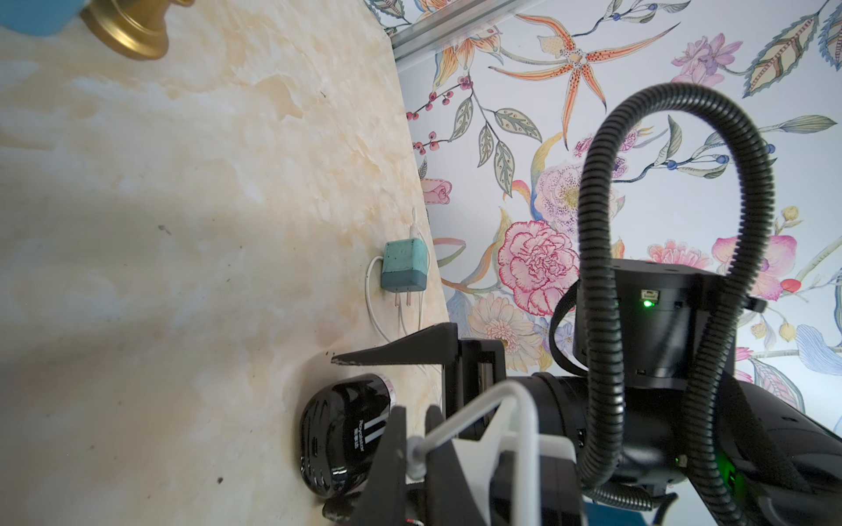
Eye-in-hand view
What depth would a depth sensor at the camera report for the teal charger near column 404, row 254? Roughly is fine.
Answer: The teal charger near column 404, row 254 sits about 29 centimetres away.
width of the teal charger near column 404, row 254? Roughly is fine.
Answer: 4 centimetres or so.
